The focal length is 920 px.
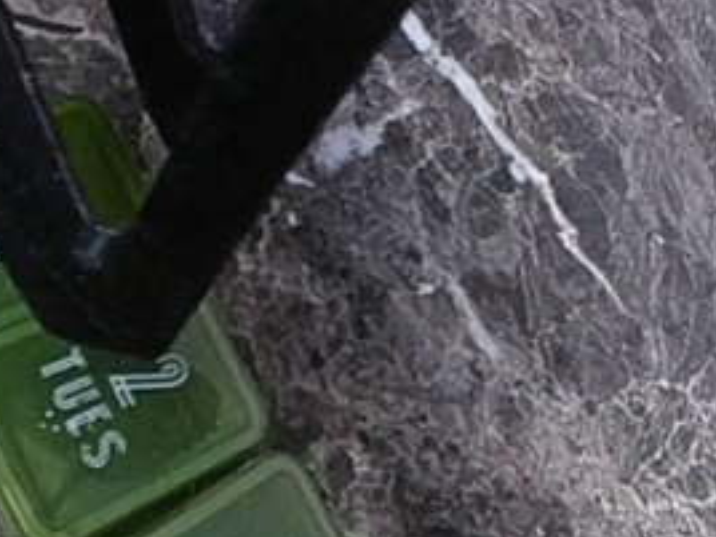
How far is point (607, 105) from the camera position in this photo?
8.10 inches

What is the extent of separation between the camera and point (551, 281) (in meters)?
0.184

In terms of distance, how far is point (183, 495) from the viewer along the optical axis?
11.5 centimetres

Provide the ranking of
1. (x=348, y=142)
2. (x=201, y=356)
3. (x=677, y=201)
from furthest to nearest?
(x=677, y=201)
(x=348, y=142)
(x=201, y=356)

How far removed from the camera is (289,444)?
0.497 feet

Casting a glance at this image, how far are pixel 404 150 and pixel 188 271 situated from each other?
0.314 feet

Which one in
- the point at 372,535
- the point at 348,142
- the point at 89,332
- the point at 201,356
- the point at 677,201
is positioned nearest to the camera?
the point at 89,332

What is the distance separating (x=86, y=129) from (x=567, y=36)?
0.408 feet

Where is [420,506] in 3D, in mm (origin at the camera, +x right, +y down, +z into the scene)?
(11, 42, 158)

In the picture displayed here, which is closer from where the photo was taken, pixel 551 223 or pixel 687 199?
pixel 551 223

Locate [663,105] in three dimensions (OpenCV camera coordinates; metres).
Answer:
(0.075, -0.039, 0.214)

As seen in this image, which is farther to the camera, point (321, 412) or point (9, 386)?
point (321, 412)

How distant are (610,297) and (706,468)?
0.044 metres

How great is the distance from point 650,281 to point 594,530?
0.185 feet

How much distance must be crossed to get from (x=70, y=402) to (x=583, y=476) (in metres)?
0.107

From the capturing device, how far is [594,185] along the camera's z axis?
0.197 m

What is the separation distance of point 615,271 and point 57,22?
0.124m

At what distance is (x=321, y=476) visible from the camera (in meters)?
0.152

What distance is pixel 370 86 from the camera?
18.0 cm

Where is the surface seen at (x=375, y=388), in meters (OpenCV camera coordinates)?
(0.003, 0.021, 0.161)

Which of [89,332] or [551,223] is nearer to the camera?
[89,332]

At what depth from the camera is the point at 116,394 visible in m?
0.112

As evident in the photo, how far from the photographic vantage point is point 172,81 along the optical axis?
0.427 feet
